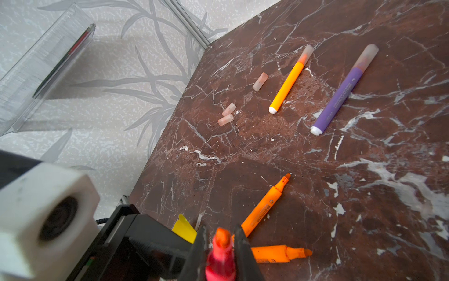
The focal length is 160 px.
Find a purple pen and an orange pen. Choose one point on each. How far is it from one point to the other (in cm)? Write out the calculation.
Purple pen: at (339, 95), depth ≈ 21.2 cm
Orange pen: at (287, 81), depth ≈ 28.5 cm
Gap in the image plane ≈ 5.8 cm
Depth gap = 28.5 − 21.2 = 7.3 cm
Straight-line distance = √(gap in the image plane² + depth gap²) = √(5.8² + 7.3²) = 9.3 cm
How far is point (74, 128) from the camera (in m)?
0.517
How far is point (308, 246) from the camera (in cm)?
17.6
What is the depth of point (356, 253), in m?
0.150
